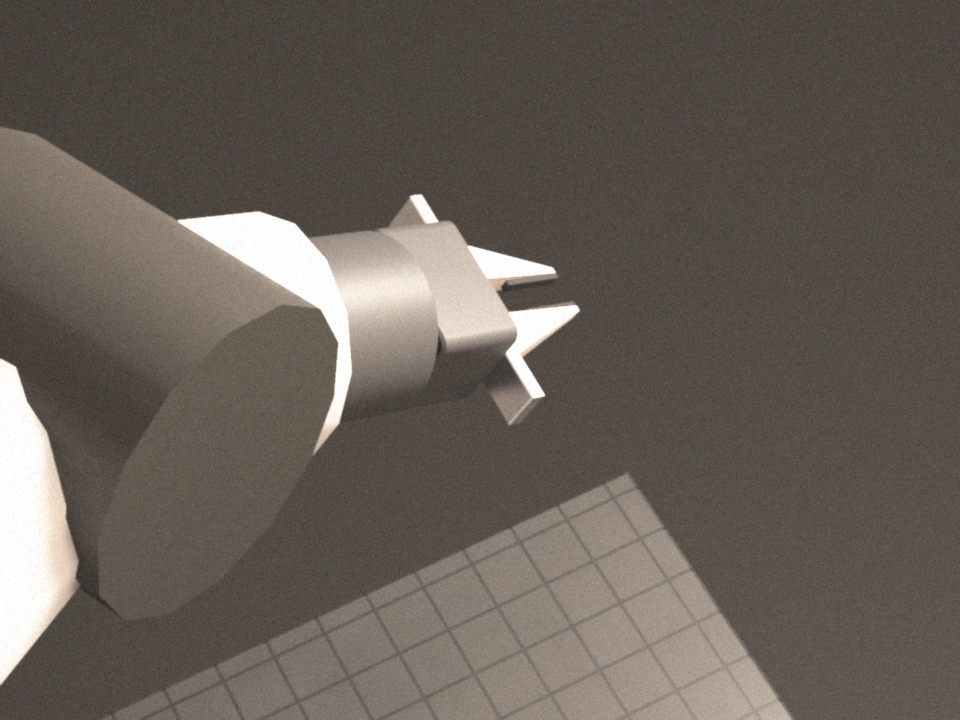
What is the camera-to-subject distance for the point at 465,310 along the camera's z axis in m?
0.70

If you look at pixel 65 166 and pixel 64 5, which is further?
pixel 64 5

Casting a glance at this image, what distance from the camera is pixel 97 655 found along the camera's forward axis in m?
1.80

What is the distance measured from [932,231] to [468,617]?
3.738ft

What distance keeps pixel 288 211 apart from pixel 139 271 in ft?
4.91

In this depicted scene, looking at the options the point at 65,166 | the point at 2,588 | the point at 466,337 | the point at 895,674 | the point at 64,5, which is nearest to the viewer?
the point at 2,588

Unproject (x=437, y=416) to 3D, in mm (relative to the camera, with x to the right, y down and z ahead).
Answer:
(-38, 50, 1936)

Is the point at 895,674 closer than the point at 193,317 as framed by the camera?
No

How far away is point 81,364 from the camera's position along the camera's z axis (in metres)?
0.57

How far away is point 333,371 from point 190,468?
63 millimetres

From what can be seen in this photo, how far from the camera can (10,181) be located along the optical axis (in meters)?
0.61

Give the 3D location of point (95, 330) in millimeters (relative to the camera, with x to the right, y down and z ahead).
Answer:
(-102, -8, 576)

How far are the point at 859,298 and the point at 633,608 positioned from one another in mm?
1036

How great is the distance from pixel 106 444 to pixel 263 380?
0.06 m

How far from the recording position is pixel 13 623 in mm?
565

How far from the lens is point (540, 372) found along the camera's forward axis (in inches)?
77.19

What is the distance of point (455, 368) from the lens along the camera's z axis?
0.71m

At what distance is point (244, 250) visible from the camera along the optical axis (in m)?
0.64

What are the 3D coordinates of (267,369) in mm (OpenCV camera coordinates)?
(-59, 3, 603)

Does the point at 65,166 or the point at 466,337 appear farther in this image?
the point at 466,337

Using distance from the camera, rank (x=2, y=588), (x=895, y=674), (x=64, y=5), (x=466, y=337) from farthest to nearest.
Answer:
(x=64, y=5) > (x=895, y=674) > (x=466, y=337) > (x=2, y=588)

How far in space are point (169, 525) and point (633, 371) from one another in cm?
137.6

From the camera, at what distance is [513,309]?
6.569ft
